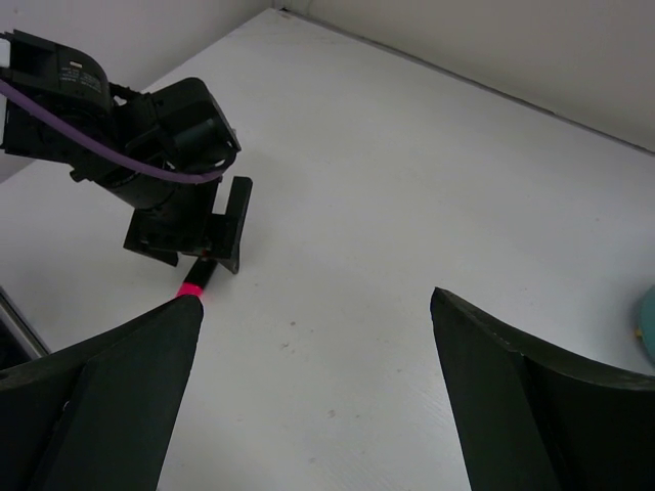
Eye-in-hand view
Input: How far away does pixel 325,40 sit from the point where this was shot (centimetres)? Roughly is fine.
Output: Roughly 77 centimetres
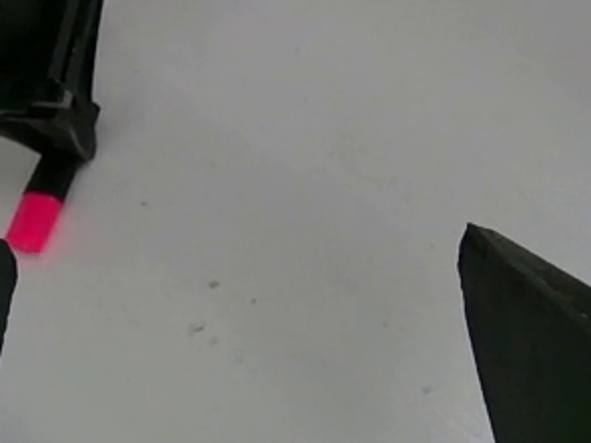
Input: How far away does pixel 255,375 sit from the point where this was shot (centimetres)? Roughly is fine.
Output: Roughly 43 centimetres
